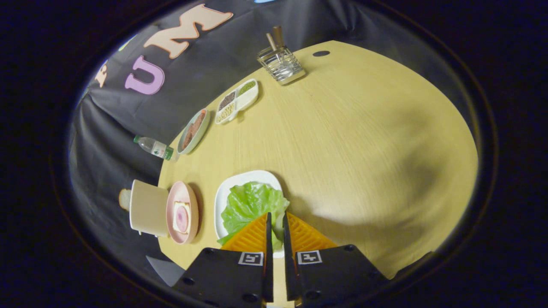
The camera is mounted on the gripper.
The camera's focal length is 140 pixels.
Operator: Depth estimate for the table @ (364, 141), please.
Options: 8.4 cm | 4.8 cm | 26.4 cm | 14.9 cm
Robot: 14.9 cm
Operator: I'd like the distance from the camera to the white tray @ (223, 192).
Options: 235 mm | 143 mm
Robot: 235 mm
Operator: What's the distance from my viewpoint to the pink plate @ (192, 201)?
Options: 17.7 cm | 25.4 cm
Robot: 25.4 cm
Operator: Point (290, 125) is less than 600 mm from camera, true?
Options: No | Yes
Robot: Yes
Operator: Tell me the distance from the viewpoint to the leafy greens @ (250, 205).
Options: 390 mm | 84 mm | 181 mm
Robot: 181 mm
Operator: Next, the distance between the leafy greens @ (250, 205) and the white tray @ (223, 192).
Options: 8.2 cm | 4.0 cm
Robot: 8.2 cm
